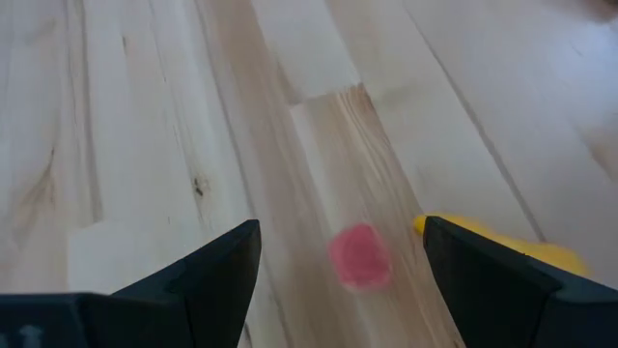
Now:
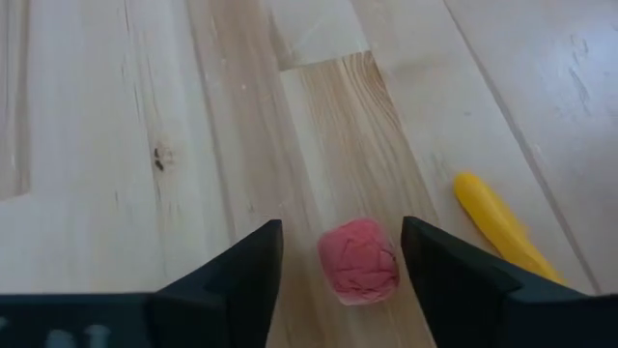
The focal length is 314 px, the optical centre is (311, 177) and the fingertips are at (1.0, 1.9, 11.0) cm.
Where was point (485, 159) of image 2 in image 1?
[463, 168]
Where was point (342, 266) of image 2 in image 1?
[346, 262]
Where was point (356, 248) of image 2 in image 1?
[357, 248]
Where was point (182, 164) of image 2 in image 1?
[216, 189]
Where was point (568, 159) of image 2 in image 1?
[535, 167]
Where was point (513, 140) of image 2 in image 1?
[486, 151]
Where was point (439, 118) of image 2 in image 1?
[423, 136]
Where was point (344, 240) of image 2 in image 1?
[347, 241]
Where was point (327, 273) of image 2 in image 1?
[336, 268]
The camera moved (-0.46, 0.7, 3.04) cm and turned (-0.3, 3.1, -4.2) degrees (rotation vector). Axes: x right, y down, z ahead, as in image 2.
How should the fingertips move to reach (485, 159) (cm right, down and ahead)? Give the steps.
Same point in image 1: (463, 168)
Lens distortion: small
With the camera's turn undone = (463, 168) rotated by (0.3, -3.1, 4.2) degrees = (443, 177)
Shift in x = 443 − 485 = -42 px
Pixels from centre = 443 − 311 = 132 px
Depth = (focal length × move right − pixels from centre × move ahead) ÷ shift = (314 × (-0.46) − 132 × 3.04) ÷ (-42) = (-144.44 − 401.28) ÷ (-42) = -545.72 ÷ (-42) = 13.0 cm
Right of the camera = (x − centre x) × depth ÷ focal length = (485 − 311) × 13.0 ÷ 314 = 7.2 cm
Down from the camera = (y − centre y) × depth ÷ focal length = (159 − 177) × 13.0 ÷ 314 = -0.7 cm
From the fingertips = (right, down, depth) − fingertips = (7.2, -0.7, 13.0) − (1.0, 1.9, 11.0) = (6.2, -2.6, 2.0) cm
Is that point where the fingertips would close? no
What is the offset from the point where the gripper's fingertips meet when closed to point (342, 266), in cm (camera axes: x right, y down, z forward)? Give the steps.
Same point in image 1: (346, 262)
Lens distortion: small
With the camera's turn undone = (346, 262) rotated by (0.3, -3.1, 4.2) degrees = (323, 262)
Shift in x = 323 − 342 = -19 px
Pixels from centre = 323 − 311 = 12 px
Depth = (focal length × move right − pixels from centre × move ahead) ÷ shift = (314 × (-0.46) − 12 × 3.04) ÷ (-19) = (-144.44 − 36.48) ÷ (-19) = -180.92 ÷ (-19) = 9.5 cm
Right of the camera = (x − centre x) × depth ÷ focal length = (342 − 311) × 9.5 ÷ 314 = 0.9 cm
Down from the camera = (y − centre y) × depth ÷ focal length = (266 − 177) × 9.5 ÷ 314 = 2.7 cm
From the fingertips = (right, down, depth) − fingertips = (0.9, 2.7, 9.5) − (1.0, 1.9, 11.0) = (-0.1, 0.8, -1.5) cm
Is that point where the fingertips would close? yes
